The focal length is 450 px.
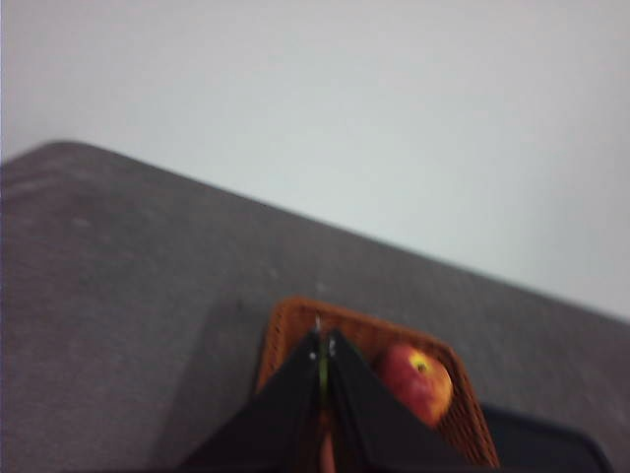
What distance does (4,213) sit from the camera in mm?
508

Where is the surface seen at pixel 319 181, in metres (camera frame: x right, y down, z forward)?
(-0.014, -0.091, 0.749)

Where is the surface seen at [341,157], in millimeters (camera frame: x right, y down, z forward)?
(22, -128, 728)

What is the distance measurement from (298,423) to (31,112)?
0.81 m

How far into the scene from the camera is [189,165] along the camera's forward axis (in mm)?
741

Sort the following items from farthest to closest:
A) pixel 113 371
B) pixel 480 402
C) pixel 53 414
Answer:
1. pixel 480 402
2. pixel 113 371
3. pixel 53 414

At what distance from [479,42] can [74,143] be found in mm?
638

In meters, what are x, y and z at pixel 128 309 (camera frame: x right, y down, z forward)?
(-0.199, 0.074, 0.448)

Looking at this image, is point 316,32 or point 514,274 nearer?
point 316,32

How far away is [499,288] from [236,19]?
61.6 centimetres

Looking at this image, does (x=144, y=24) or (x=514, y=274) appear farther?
(x=514, y=274)

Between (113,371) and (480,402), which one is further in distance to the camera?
(480,402)

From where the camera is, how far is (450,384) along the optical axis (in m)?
0.40

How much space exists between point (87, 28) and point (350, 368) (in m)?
0.73

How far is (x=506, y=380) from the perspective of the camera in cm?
56.8

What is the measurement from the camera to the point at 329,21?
636mm

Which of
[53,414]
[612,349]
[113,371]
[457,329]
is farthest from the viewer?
[612,349]

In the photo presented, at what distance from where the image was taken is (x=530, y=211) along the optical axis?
76.5cm

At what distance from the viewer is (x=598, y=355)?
2.349 feet

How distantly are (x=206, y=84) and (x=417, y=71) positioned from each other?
0.32 metres

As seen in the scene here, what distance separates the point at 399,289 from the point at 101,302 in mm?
404

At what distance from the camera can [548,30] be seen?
2.084 feet

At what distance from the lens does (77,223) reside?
0.54 m
